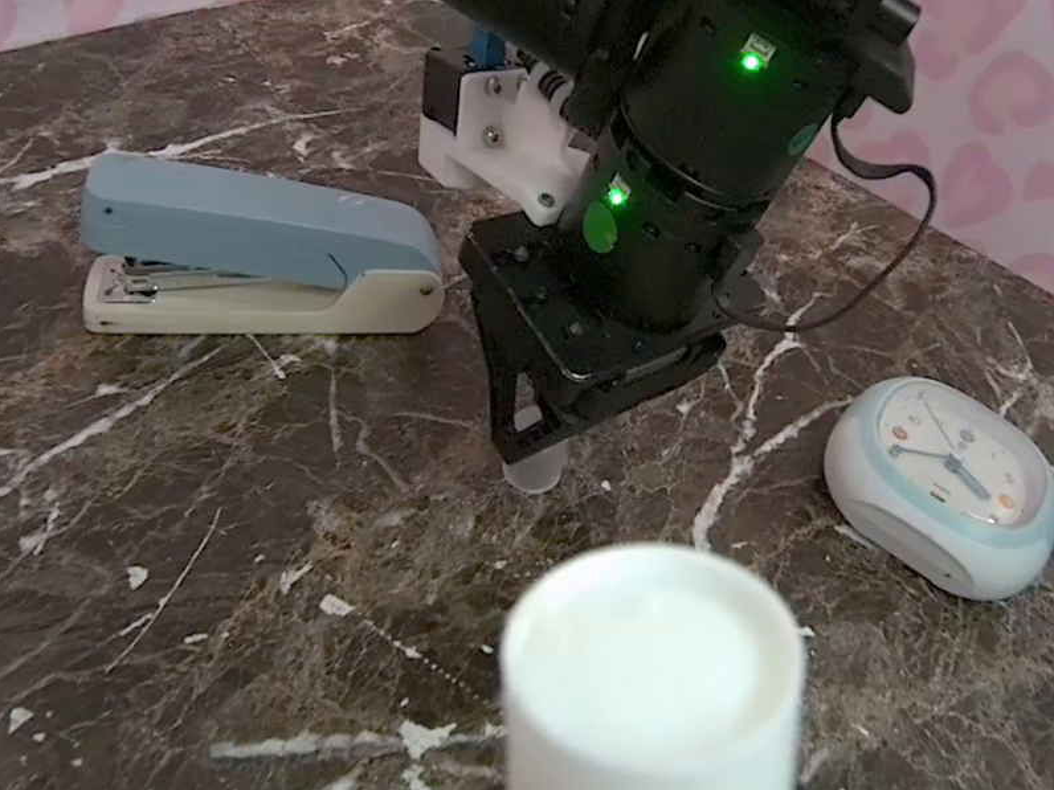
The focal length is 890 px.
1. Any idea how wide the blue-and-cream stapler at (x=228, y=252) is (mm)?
66mm
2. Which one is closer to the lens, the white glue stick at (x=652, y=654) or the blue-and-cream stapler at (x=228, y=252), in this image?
The white glue stick
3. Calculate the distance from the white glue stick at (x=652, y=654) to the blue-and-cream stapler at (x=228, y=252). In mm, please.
363mm
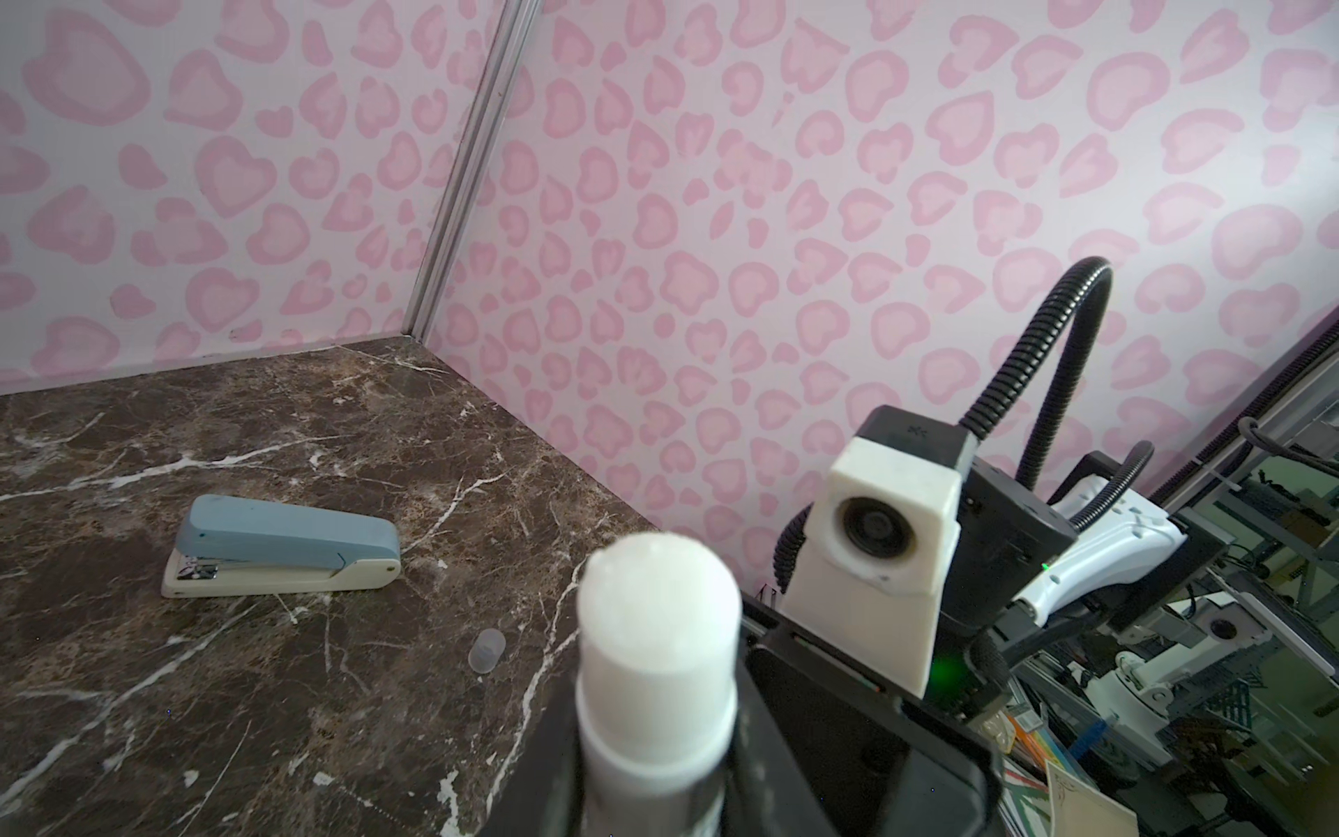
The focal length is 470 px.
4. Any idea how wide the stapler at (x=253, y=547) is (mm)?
70mm
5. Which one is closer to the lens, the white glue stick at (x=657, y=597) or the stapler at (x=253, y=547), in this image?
The white glue stick
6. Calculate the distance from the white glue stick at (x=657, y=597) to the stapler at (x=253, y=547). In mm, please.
411mm
